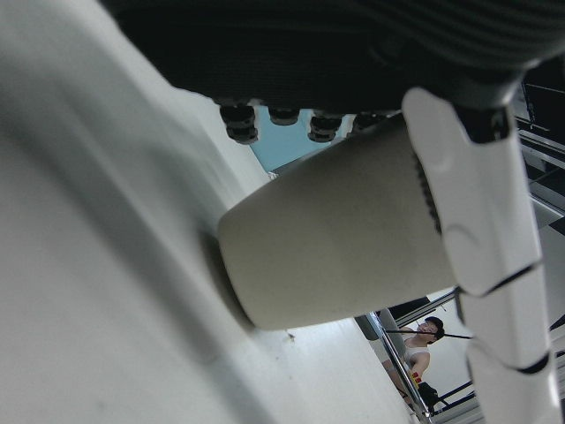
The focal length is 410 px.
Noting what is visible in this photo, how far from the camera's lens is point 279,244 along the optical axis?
0.442ft

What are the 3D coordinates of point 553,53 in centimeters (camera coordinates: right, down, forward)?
(4.1, -2.4, 6.2)

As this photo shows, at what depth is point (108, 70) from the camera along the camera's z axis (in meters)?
0.166

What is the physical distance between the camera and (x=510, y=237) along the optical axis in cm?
7.6

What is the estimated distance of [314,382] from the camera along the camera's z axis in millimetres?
218

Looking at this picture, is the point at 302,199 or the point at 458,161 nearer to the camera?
the point at 458,161

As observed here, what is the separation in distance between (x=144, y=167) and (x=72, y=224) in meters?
0.060

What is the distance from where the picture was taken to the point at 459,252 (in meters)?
0.083

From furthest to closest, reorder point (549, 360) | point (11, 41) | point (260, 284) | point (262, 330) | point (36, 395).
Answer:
1. point (262, 330)
2. point (260, 284)
3. point (11, 41)
4. point (549, 360)
5. point (36, 395)

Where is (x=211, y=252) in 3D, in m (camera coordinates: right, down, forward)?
(-0.030, 0.017, 0.170)

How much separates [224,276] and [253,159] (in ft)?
1.002

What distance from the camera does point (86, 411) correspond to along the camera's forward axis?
70 millimetres

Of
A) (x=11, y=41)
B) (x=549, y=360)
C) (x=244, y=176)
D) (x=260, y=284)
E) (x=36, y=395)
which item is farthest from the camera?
(x=244, y=176)

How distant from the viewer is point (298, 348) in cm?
22.2

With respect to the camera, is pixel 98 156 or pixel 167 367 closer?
pixel 167 367

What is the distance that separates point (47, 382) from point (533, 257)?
0.293ft

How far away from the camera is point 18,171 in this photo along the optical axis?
0.278 ft

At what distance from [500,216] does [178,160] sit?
0.151 meters

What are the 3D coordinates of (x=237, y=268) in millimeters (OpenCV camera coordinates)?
(-16, 20, 144)

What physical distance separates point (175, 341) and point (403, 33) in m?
0.090

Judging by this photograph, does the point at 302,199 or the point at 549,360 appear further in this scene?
the point at 302,199

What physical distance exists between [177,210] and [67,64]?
0.061 m

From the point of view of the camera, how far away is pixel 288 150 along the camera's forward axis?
499 mm
